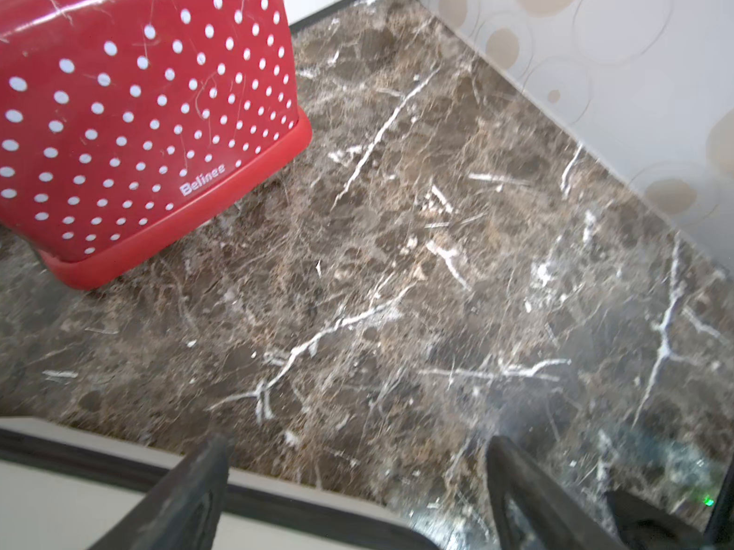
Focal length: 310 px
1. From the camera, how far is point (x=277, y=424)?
27.7 cm from the camera.
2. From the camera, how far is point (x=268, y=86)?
26.9 cm from the camera.
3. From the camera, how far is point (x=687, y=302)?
40.8 cm from the camera.
